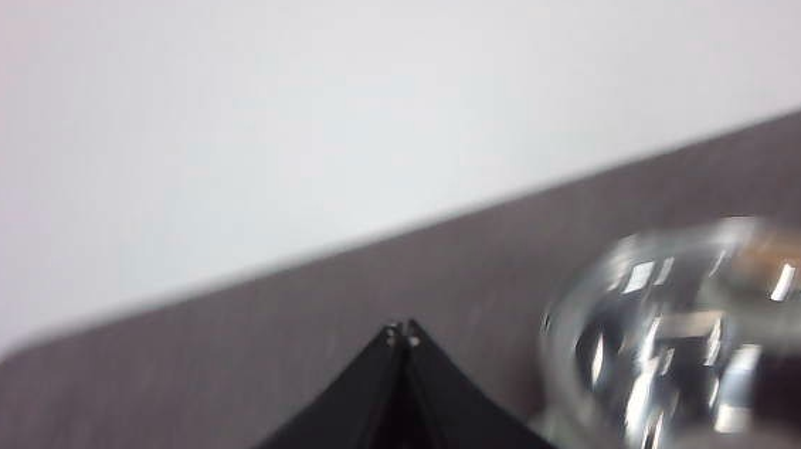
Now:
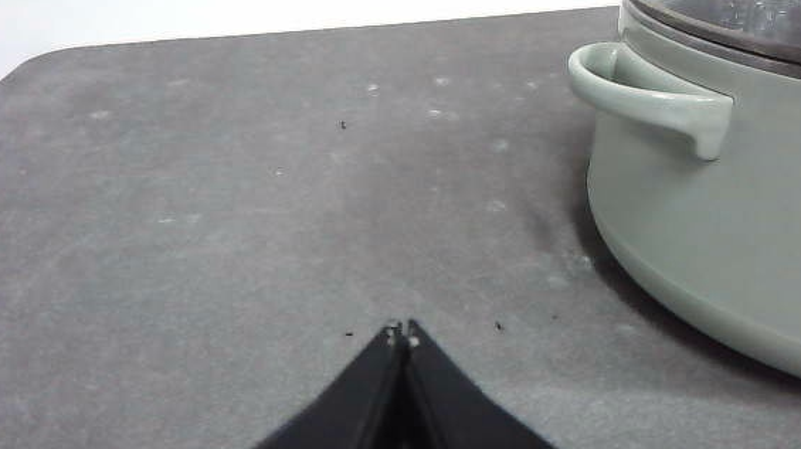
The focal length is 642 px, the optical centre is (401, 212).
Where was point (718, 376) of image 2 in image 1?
out of view
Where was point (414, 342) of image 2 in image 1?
on the gripper
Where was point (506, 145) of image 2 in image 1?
hidden
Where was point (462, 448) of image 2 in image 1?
on the gripper
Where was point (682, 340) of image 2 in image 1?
out of view
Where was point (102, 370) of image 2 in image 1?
out of view
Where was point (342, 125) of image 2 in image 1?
hidden
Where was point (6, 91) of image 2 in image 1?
out of view
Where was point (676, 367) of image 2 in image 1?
out of view
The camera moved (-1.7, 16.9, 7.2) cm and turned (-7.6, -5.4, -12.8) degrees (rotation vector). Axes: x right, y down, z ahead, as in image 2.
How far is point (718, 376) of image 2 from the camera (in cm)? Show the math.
Same point in image 1: out of view, so can't triangulate
Depth ≈ 27.4 cm
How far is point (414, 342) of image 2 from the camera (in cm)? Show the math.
Same point in image 1: it moves with the camera, so can't triangulate
Depth ≈ 11.8 cm
